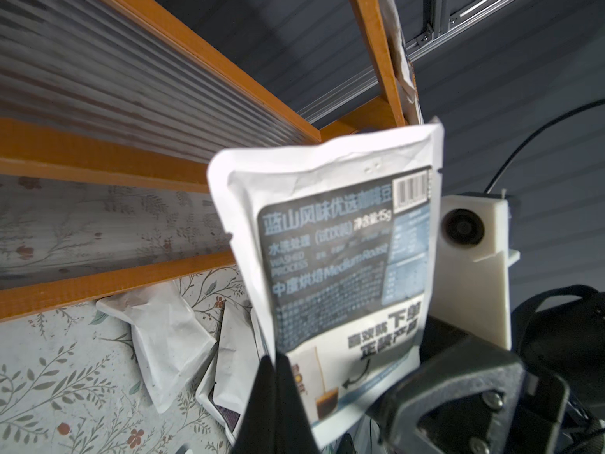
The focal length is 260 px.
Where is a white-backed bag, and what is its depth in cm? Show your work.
Position in the image: (173, 344)
Edges: (136, 290), (189, 380)
Span in the image = √((189 − 136)² + (380 − 290)²) = 104 px
True span ≈ 10.9 cm
Distance = focal length × true span ÷ span in the image = 260 × 10.9 ÷ 104 = 27.2 cm
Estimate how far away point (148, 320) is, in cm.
25.9
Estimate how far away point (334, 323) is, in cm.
9.2
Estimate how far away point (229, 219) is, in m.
0.071
